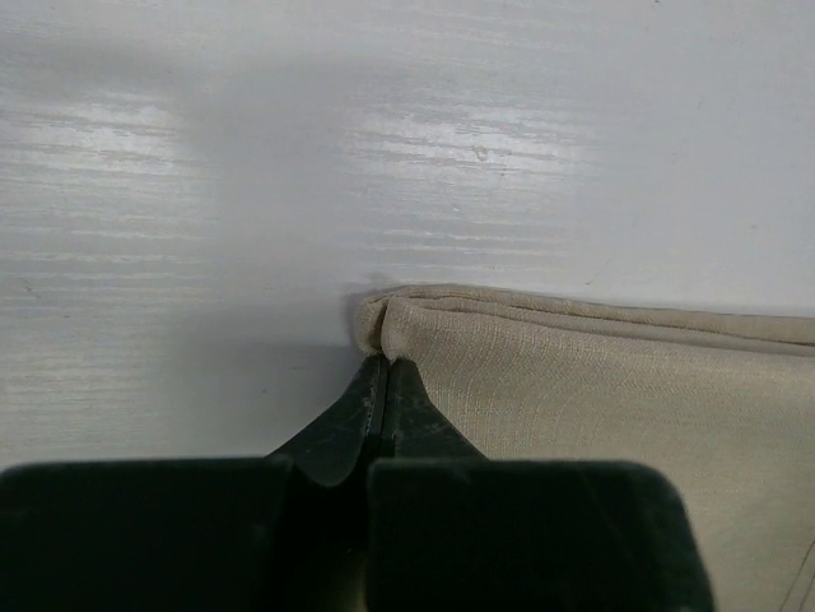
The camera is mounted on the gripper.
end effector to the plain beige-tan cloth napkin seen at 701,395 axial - 0.01m
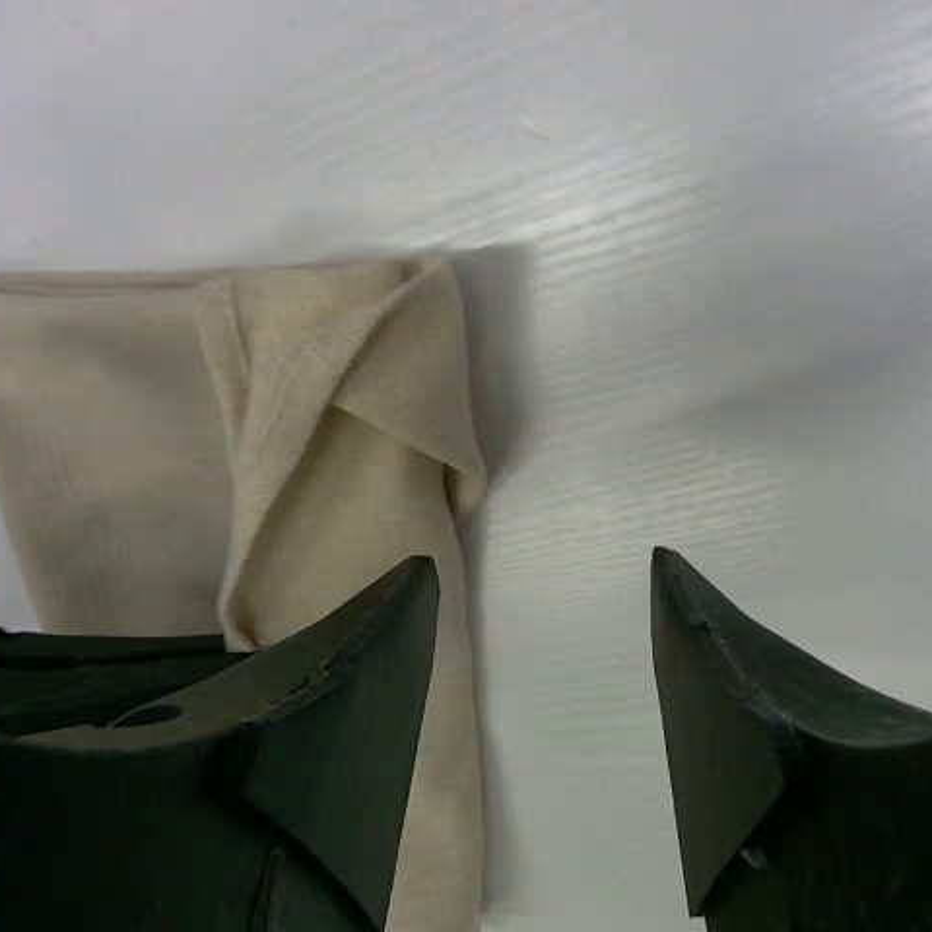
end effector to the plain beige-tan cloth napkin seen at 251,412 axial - 0.06m
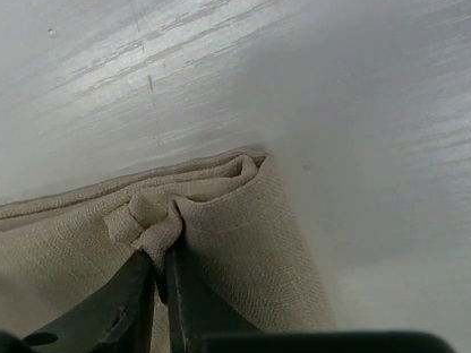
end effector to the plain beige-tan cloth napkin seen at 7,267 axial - 0.01m
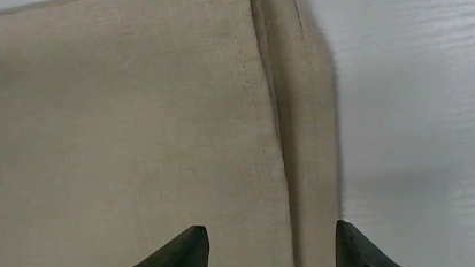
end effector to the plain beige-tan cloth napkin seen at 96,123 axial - 0.10m
